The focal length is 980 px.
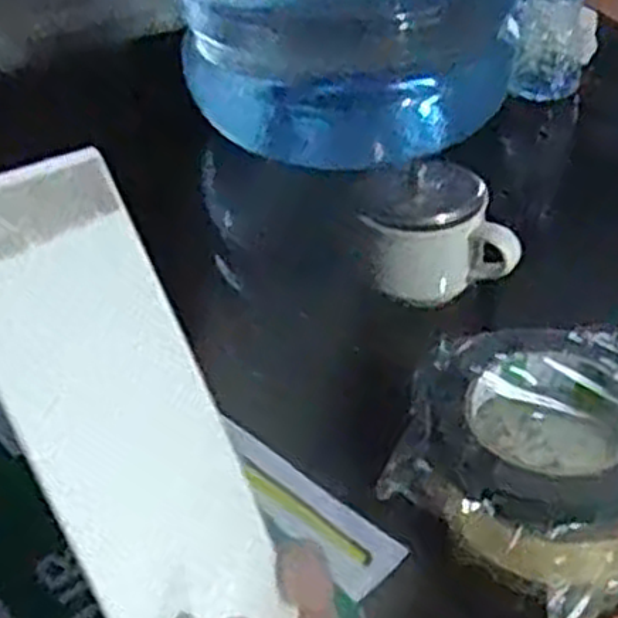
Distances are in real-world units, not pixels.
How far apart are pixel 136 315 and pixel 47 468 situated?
0.246 ft

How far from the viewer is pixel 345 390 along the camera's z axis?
2.969 feet

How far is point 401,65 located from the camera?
0.755 metres

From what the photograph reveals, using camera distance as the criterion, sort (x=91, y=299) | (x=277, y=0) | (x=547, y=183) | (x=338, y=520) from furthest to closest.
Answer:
(x=547, y=183)
(x=277, y=0)
(x=338, y=520)
(x=91, y=299)

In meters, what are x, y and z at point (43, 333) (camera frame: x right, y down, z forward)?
(-0.079, 0.007, 0.296)

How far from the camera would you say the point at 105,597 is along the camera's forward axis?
0.281m

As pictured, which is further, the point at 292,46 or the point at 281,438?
the point at 281,438

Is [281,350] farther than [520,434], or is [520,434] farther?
[281,350]

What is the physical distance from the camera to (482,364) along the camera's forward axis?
49.0 cm

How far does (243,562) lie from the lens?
0.352 m

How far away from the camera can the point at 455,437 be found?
45.5cm

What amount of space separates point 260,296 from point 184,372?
0.524 meters

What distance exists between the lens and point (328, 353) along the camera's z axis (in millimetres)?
900

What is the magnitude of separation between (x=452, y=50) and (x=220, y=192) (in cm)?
23.4

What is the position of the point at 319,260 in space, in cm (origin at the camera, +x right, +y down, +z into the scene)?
(1.0, -4.4, 88.4)

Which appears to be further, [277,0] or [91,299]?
[277,0]

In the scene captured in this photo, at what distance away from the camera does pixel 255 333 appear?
888 millimetres

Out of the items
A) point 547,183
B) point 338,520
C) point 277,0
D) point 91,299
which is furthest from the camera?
point 547,183

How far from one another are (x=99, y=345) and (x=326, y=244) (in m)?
0.573

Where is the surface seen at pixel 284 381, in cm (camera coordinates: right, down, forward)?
(-2.2, 6.6, 89.9)

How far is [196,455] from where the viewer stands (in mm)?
352

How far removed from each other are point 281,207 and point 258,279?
0.068 meters

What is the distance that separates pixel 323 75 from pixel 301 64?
0.020m
